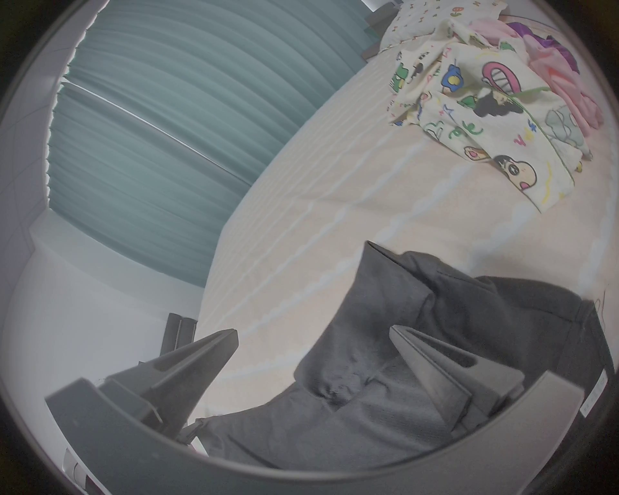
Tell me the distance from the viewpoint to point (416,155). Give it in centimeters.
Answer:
~17.8 cm.
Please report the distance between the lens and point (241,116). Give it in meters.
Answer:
~0.947 m.
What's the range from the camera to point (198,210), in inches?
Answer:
~53.3 in.
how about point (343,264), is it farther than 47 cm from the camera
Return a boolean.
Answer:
False
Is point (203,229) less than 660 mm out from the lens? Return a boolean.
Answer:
False
